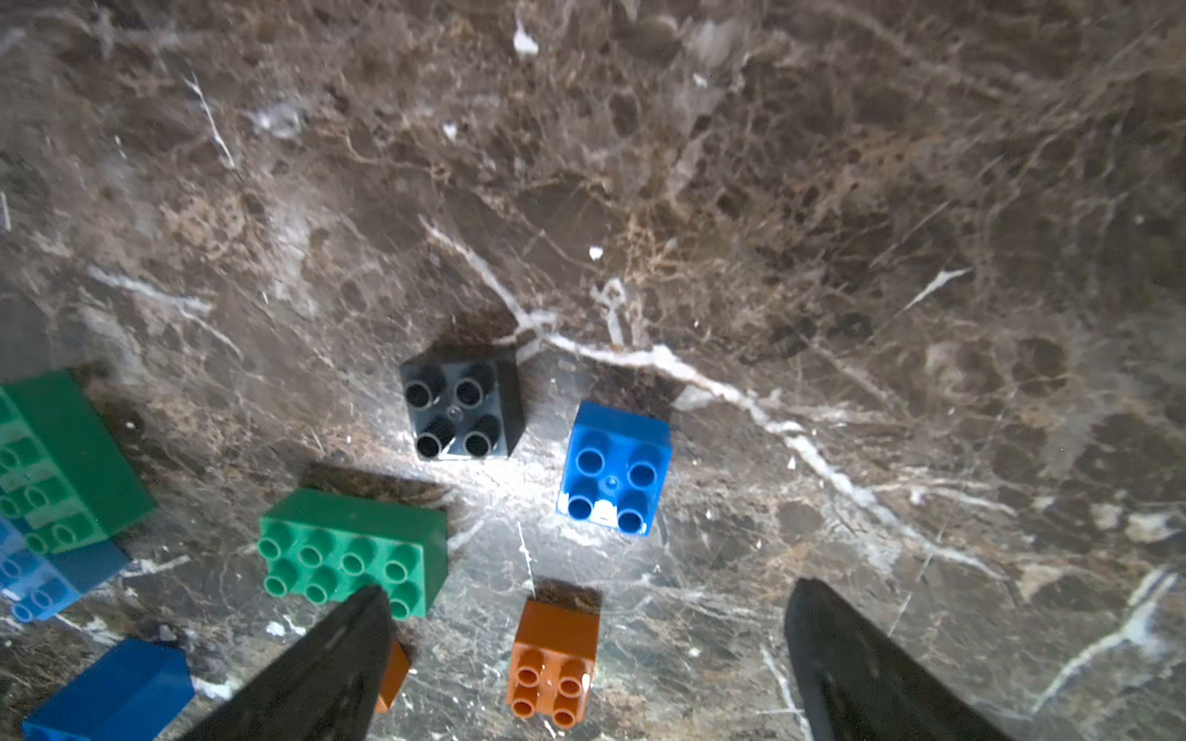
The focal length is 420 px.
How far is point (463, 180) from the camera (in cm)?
12.9
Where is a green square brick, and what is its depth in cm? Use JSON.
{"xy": [335, 544], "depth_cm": 15.3}
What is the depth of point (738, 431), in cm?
14.4
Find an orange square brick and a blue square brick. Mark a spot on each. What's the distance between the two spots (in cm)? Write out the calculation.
Orange square brick: at (553, 654), depth ≈ 15.7 cm
Blue square brick: at (619, 446), depth ≈ 12.9 cm
Offset in the image plane ≈ 8.2 cm
Depth offset = 15.7 − 12.9 = 2.8 cm
Total distance = √(offset in the image plane² + depth offset²) = √(8.2² + 2.8²) = 8.7 cm
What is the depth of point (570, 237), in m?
0.13
